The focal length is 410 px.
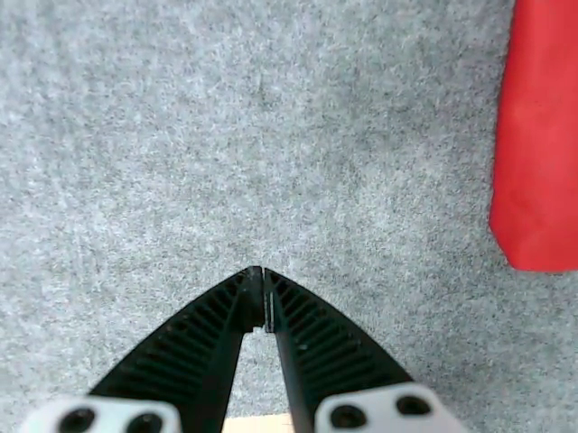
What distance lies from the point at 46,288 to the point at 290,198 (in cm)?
13.2

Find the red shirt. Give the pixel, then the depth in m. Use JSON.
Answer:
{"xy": [542, 136], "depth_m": 0.157}

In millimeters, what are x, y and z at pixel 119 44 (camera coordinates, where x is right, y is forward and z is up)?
(-65, 169, 69)

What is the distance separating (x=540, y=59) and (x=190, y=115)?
0.14 meters

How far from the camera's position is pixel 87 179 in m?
0.19

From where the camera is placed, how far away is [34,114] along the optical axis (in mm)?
179

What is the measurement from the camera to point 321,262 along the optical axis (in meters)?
0.20

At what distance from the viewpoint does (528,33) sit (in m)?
0.15

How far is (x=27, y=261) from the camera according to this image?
204mm

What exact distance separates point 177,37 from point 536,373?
23.7 cm

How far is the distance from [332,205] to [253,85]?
63mm

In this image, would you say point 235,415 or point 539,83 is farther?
point 235,415

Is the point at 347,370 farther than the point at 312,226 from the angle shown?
No

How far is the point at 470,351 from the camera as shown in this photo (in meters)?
0.21

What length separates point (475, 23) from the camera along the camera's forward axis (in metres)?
0.16

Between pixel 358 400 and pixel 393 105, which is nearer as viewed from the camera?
pixel 358 400

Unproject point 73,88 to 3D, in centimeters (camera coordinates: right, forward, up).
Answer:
(-8.7, 17.5, 5.3)

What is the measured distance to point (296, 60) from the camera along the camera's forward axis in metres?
0.17
